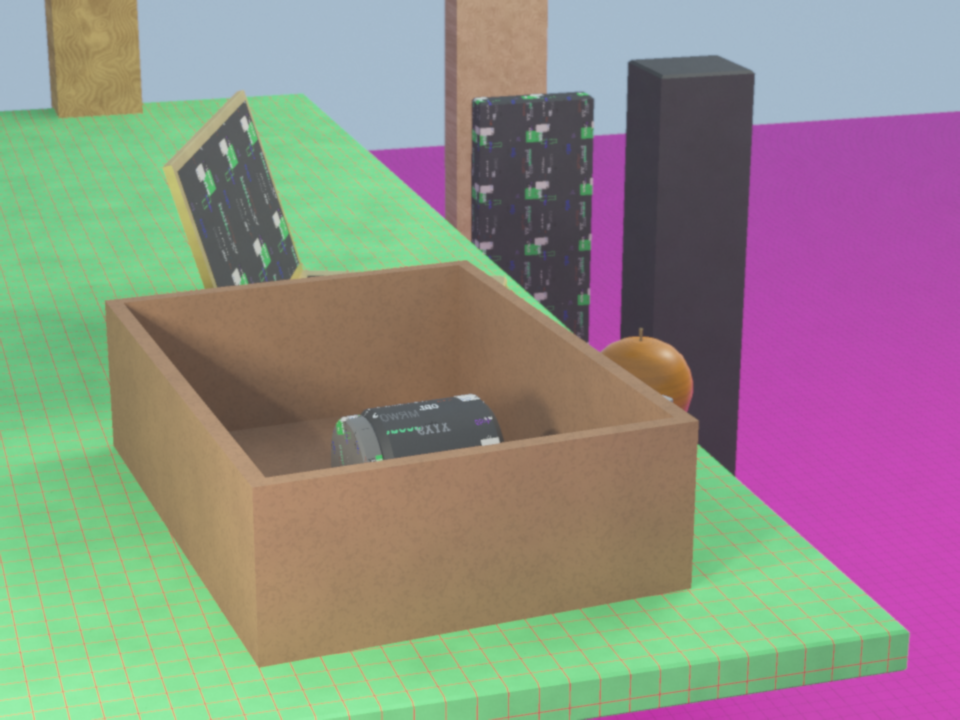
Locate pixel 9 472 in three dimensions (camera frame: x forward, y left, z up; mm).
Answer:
(1535, 358, -86)

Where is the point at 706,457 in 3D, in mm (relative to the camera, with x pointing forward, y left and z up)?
(1569, -176, -76)

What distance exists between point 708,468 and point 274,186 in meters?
0.623

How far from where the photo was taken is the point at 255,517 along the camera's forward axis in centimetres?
120.6

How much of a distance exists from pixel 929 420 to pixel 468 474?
277.4cm

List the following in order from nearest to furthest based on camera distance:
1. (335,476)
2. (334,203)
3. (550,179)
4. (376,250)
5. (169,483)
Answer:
1. (335,476)
2. (169,483)
3. (376,250)
4. (334,203)
5. (550,179)

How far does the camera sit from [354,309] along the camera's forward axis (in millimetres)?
1619

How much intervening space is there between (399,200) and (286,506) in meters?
1.133

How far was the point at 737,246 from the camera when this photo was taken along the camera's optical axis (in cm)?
281.4

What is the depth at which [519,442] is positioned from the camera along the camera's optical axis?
1.270 m

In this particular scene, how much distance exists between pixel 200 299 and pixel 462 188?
228.3 cm

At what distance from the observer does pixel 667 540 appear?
1328 mm

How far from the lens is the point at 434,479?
124.6 cm

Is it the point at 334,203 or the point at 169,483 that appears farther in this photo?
the point at 334,203

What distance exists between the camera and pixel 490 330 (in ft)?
5.235

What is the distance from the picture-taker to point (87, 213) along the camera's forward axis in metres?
2.252

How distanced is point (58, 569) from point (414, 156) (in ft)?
15.177

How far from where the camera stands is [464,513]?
1.262 metres

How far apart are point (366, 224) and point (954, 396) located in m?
2.106

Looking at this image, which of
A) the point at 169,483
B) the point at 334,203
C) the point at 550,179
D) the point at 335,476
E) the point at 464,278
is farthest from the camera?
the point at 550,179

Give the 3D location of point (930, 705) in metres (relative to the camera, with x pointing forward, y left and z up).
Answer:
(2.825, -0.631, -0.484)

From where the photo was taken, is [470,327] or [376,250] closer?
[470,327]

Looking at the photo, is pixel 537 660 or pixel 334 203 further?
pixel 334 203
